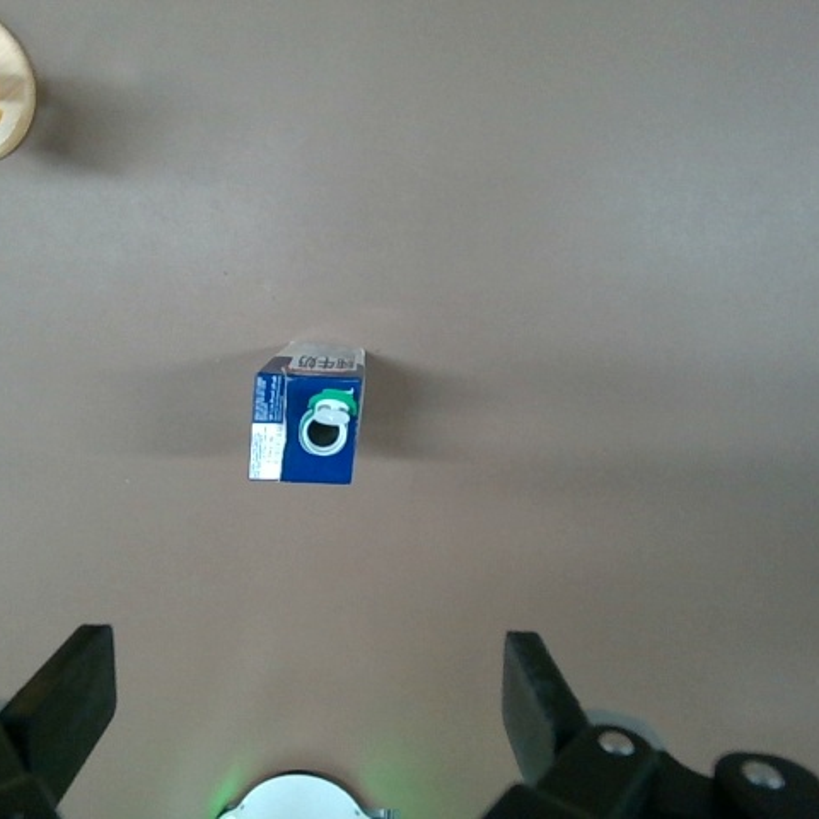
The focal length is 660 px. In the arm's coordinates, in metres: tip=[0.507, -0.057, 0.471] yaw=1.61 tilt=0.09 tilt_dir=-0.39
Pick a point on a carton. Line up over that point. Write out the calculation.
Carton: at (306, 420)
Spot straight below the gripper: (352, 435)
Offset right in the picture ~ -0.031 m
Offset up in the picture ~ 0.012 m
Picture right, in the arm's axes = (cos(yaw), sin(yaw)) = (cos(1.61), sin(1.61)) = (-0.039, 0.999)
Picture up, in the arm's axes = (-sin(yaw), cos(yaw)) = (-0.999, -0.039)
Move = offset right * picture right + offset up * picture up = -0.031 * (-0.039, 0.999) + 0.012 * (-0.999, -0.039) = (-0.011, -0.031) m
Target = tip + move = (0.507, -0.057) + (-0.011, -0.031) = (0.496, -0.088) m
Length of the move = sqrt((-0.011)**2 + (-0.031)**2) = 0.033 m
Already lined up (within 0.02 m)? 0.033 >= 0.02, so no
